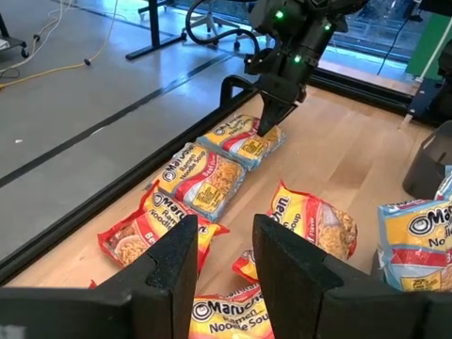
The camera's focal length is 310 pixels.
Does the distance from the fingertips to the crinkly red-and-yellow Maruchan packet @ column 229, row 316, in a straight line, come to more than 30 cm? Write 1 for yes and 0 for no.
0
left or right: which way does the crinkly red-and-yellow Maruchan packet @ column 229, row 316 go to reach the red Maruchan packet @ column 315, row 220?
right
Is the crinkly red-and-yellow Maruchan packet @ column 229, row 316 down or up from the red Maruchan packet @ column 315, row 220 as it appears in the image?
down
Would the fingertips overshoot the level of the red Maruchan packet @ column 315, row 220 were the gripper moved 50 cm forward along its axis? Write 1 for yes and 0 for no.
1
